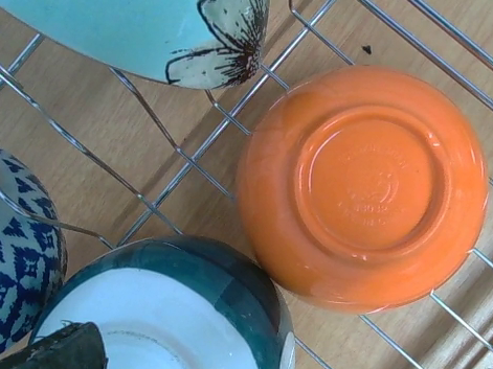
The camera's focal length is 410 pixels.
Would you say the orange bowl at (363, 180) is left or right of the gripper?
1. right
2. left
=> 1
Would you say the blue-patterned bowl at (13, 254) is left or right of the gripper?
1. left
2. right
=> 1
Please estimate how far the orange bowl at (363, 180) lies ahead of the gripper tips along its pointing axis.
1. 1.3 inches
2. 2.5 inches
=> 2
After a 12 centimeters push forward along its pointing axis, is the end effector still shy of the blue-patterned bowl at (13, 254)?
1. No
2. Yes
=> 1
